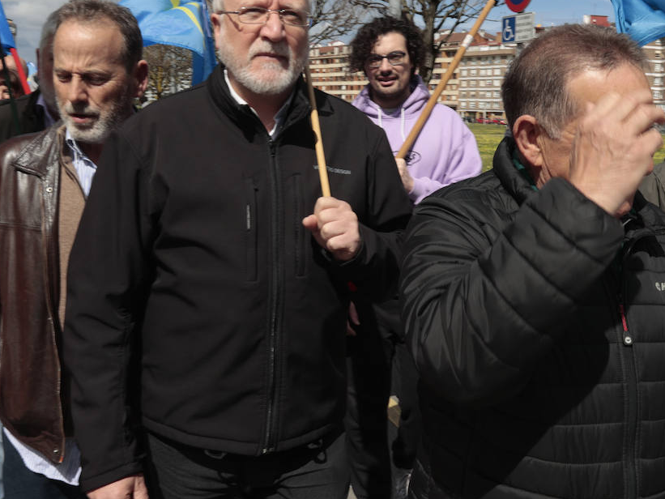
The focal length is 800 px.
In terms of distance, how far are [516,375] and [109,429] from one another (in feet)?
3.57

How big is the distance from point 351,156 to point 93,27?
879mm

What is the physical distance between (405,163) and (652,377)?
2.59 meters

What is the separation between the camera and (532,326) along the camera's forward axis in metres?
1.30

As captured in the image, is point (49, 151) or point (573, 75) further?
point (49, 151)

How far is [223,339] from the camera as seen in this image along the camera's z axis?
1945 mm

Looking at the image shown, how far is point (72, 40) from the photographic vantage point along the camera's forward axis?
2.33 m

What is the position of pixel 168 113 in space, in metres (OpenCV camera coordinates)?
(-0.42, -0.35, 2.01)

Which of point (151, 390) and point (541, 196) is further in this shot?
point (151, 390)

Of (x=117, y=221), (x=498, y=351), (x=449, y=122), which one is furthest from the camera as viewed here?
(x=449, y=122)

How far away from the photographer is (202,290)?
6.38 feet

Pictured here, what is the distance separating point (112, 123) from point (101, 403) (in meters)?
0.85

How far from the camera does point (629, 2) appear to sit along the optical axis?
3.65 m

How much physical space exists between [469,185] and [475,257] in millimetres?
235

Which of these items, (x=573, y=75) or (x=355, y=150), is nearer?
(x=573, y=75)

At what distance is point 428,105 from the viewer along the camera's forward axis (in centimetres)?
360

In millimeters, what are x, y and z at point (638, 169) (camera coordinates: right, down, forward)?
(497, -130, 1309)

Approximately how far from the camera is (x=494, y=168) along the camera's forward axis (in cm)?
171

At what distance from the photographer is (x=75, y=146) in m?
2.33

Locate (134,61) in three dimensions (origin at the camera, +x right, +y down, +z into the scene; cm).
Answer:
(-62, -59, 246)

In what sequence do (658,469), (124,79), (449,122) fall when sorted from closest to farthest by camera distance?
(658,469), (124,79), (449,122)

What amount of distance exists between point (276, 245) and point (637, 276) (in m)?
0.83

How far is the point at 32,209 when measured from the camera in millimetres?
2199
